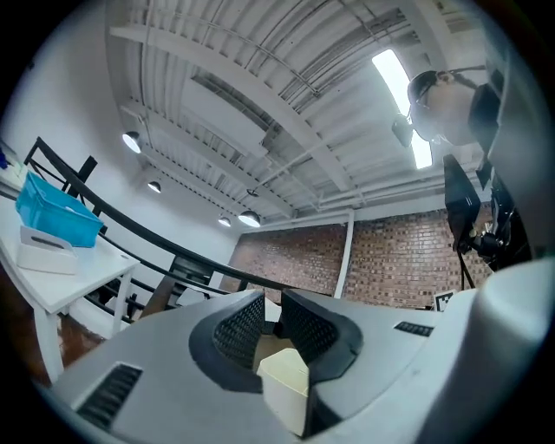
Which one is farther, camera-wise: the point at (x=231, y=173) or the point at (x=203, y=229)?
The point at (x=203, y=229)
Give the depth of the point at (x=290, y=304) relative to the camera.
Around 0.3 ft
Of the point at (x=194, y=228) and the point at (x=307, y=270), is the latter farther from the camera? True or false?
False
